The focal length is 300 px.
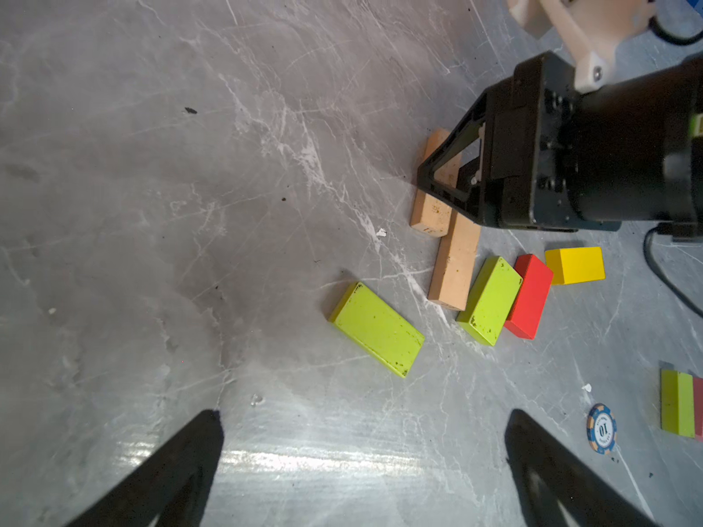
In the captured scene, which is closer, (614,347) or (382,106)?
(382,106)

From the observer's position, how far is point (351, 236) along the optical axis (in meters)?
0.205

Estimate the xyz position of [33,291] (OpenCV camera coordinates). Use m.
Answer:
(-0.151, 0.012, 0.147)

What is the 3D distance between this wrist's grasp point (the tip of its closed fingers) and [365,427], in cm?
11.3

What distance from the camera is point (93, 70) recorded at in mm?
163

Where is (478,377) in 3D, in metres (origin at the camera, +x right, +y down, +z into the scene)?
(0.100, 0.084, 0.230)

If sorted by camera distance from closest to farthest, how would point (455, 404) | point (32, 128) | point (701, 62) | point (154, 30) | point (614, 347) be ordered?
point (701, 62), point (32, 128), point (154, 30), point (455, 404), point (614, 347)

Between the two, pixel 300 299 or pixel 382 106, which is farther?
pixel 382 106

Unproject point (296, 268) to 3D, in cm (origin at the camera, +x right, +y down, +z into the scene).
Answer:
(-3.5, 0.3, 19.0)

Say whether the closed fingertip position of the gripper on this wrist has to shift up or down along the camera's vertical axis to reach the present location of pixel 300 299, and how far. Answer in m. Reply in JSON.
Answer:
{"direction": "up", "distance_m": 0.028}

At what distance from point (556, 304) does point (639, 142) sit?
20.1 cm

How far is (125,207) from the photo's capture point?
0.163 metres

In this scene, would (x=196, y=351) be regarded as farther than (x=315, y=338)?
No

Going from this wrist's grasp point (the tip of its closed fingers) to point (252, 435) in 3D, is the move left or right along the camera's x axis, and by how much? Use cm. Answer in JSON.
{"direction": "left", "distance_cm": 5.9}

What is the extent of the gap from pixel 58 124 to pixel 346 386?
207mm

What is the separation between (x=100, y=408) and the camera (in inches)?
5.96

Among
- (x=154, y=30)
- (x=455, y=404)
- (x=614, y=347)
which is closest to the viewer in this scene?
(x=154, y=30)

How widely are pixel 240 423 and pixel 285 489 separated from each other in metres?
0.046

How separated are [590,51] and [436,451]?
23.6 cm

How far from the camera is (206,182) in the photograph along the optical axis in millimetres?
177

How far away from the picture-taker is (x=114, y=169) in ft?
0.533

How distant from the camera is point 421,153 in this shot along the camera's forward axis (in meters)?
0.232

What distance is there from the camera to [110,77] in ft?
0.543

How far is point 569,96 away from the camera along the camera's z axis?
126 millimetres

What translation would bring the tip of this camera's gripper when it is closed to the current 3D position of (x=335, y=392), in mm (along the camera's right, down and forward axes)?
(-14, 28, 96)

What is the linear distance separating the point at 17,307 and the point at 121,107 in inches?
4.15

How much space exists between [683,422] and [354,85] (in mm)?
448
